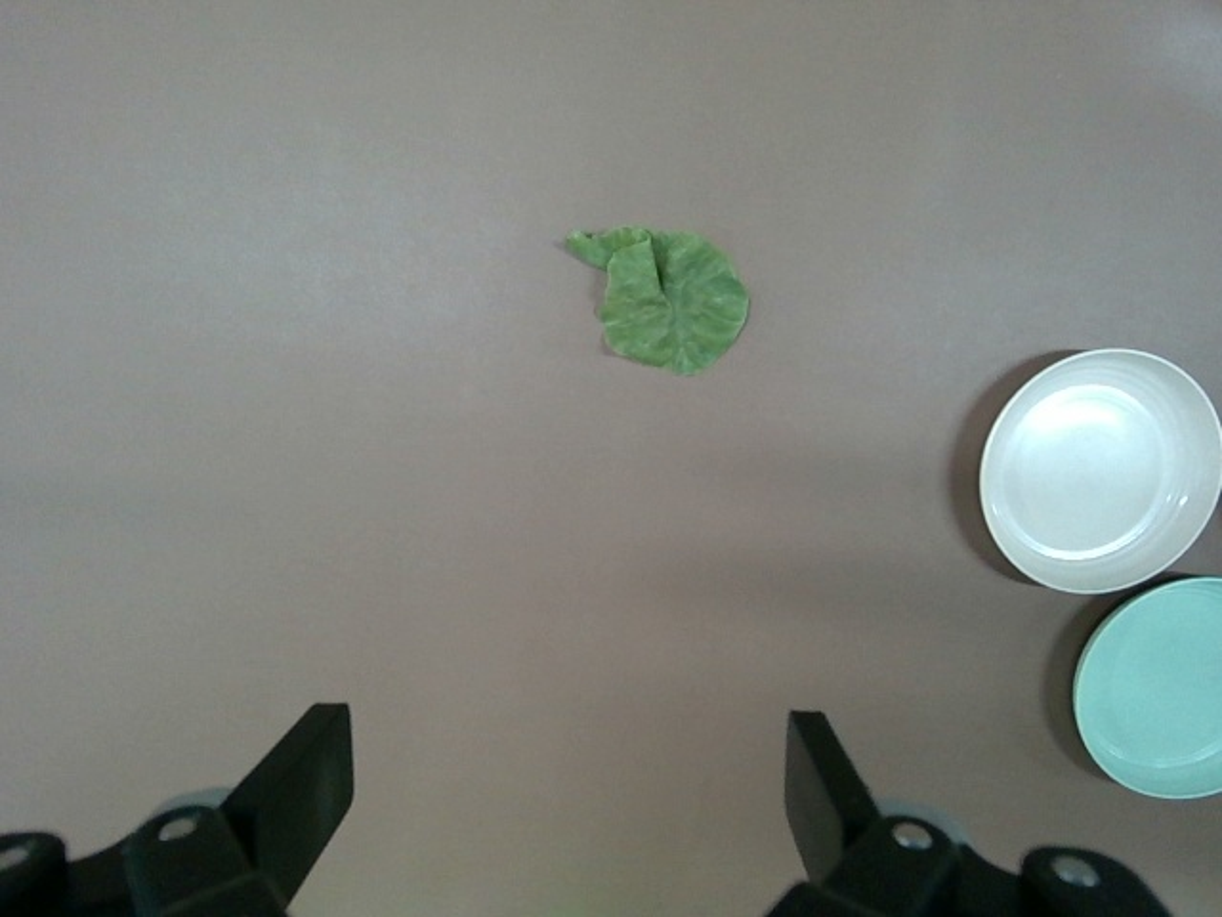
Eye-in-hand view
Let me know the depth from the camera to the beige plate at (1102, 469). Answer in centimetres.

Looks like 60.4 centimetres.

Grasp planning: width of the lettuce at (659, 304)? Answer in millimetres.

The lettuce at (659, 304): about 115 millimetres.

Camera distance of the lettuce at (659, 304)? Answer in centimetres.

57.3 centimetres or so.

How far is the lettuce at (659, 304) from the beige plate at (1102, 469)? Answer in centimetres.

They're about 38.9 centimetres apart.

